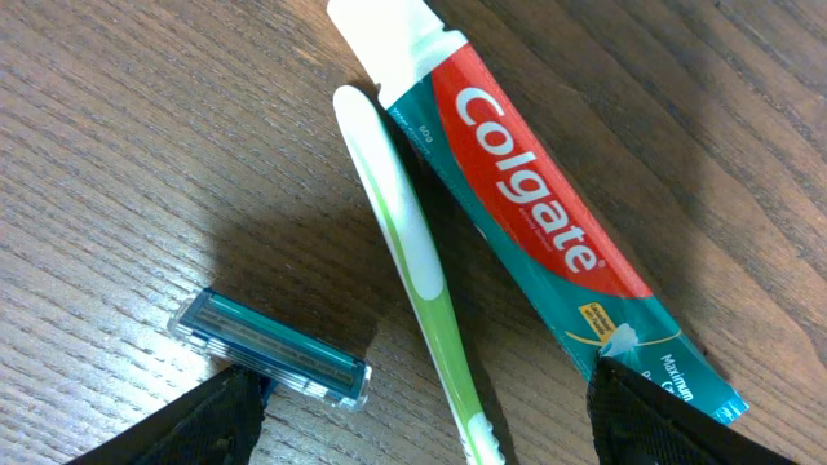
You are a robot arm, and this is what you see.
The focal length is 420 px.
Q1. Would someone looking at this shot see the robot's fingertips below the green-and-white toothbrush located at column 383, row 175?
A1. yes

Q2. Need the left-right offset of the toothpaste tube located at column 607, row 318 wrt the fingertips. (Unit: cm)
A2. right: 4.5 cm

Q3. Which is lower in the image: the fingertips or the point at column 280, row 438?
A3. the point at column 280, row 438

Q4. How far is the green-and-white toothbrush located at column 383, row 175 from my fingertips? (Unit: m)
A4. approx. 0.047 m

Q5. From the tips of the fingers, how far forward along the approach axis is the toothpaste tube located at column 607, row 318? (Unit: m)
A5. approx. 0.007 m

